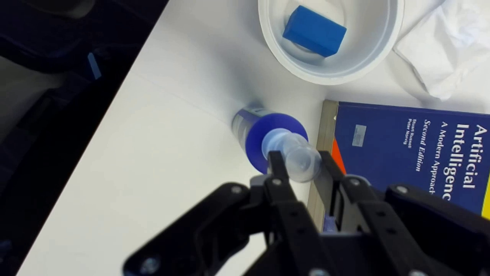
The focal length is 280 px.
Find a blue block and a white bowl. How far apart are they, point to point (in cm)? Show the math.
Blue block: at (315, 30), depth ≈ 31.9 cm
White bowl: at (367, 57), depth ≈ 32.0 cm
Offset across the image ≈ 6.7 cm
Depth offset = 32.0 - 31.9 = 0.1 cm
Distance = √(offset across the image² + depth offset²) = √(6.7² + 0.1²) = 6.7 cm
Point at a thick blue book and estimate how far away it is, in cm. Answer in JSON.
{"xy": [391, 153], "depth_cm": 35.1}
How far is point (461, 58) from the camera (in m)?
0.365
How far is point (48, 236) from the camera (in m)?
0.361
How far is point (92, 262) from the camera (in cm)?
37.6
